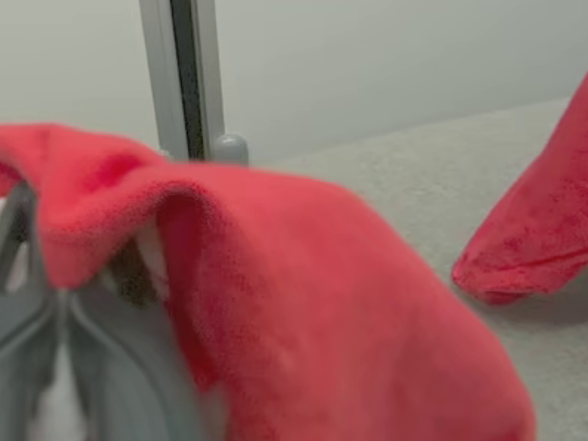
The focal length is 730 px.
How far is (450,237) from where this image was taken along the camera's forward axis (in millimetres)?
402

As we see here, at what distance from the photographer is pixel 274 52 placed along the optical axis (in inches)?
30.64

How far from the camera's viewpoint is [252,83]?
0.79 metres

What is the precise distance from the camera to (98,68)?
0.71 meters

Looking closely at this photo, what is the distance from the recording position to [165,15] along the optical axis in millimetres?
713

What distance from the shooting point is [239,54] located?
76.4cm

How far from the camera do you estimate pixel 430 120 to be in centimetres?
89.2

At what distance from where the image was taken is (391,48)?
83.0cm

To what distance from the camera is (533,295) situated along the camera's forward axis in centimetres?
35.7
